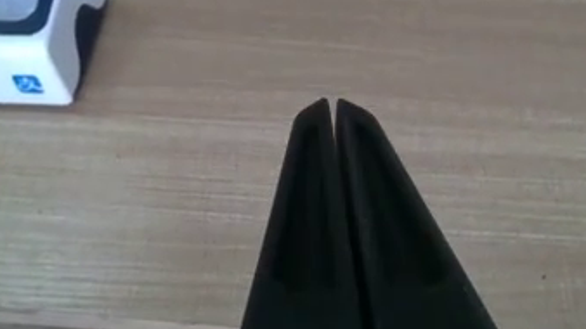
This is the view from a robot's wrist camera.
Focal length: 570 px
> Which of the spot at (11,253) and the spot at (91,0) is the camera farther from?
The spot at (91,0).
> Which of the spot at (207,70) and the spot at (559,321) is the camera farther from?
The spot at (207,70).
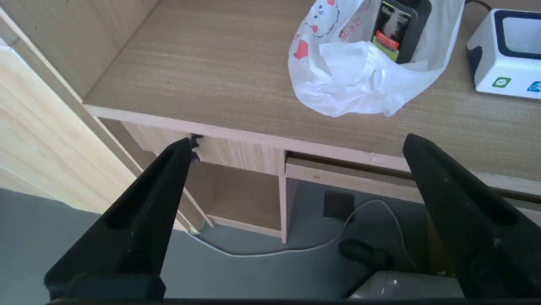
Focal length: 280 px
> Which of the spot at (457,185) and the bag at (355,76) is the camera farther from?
The bag at (355,76).
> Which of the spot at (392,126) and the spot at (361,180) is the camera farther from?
The spot at (361,180).
